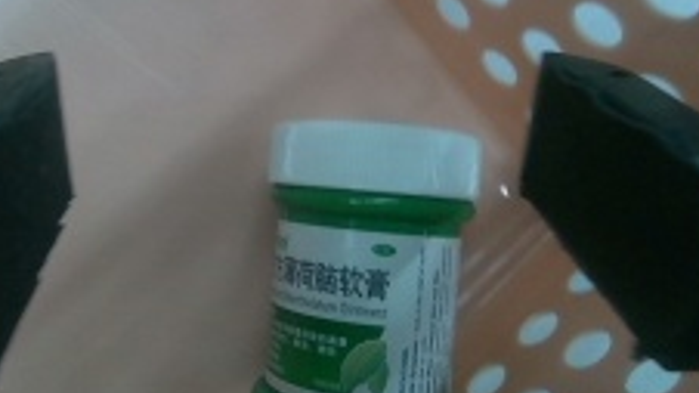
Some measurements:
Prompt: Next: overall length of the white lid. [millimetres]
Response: roughly 38 mm

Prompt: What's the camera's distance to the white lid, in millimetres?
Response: roughly 112 mm

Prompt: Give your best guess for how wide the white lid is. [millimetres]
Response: roughly 11 mm

